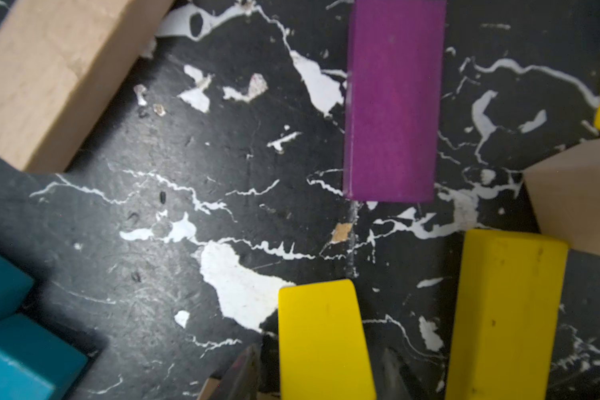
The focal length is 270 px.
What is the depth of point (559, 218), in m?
0.093
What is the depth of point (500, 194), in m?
0.103
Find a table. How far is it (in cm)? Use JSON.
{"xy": [148, 224], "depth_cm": 9.5}
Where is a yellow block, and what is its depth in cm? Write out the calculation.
Pixel: (324, 327)
Opposite edges: (279, 354), (365, 341)
Apparent size = √((365 - 279)² + (354 - 341)²) = 87 px
Actual size ≈ 2.7 cm
Depth = focal length × actual size / apparent size = 270 × 2.7 / 87 = 8.4 cm
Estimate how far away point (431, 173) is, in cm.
8.5
